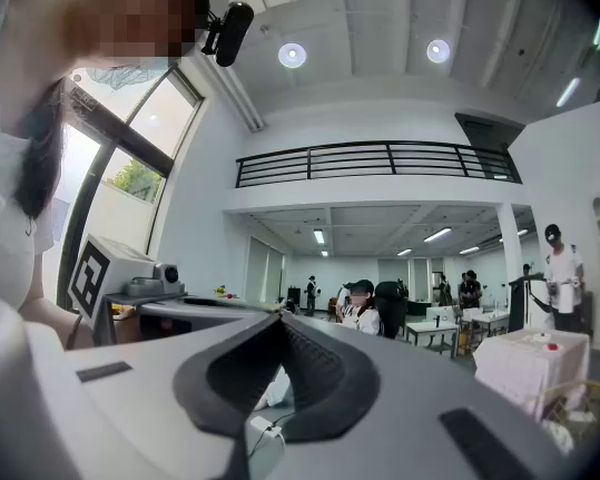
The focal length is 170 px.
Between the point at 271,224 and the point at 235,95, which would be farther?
the point at 271,224

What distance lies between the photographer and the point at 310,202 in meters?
2.57

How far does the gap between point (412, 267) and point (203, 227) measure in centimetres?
595.3

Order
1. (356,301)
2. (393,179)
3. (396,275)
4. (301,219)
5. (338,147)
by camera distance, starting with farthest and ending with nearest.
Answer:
1. (396,275)
2. (301,219)
3. (338,147)
4. (393,179)
5. (356,301)

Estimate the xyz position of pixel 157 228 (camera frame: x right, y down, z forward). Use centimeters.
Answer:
(-178.4, -13.1, 170.2)

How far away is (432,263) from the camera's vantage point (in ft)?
16.59

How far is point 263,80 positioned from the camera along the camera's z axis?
2.80 metres

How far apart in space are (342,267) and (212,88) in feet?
18.54

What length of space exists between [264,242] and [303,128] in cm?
291.9

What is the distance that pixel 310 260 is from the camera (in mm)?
5556

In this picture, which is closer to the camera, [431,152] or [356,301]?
[356,301]

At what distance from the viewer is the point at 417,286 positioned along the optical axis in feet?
16.27

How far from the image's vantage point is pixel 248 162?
10.490 ft

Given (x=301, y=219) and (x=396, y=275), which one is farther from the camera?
(x=396, y=275)

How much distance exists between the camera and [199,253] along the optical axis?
2315mm

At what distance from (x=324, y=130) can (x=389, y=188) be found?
70.95 inches

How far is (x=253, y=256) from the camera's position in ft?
13.34

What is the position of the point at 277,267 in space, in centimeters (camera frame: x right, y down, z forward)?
(-71.8, 90.7, 537.3)

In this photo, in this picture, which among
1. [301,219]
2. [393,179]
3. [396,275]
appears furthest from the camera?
[396,275]

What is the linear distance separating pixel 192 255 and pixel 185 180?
1.08 m

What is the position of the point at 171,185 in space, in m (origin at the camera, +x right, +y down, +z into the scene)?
(-1.708, -0.729, 1.834)

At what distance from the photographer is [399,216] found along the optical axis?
128.81 inches

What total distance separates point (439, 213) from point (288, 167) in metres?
3.23
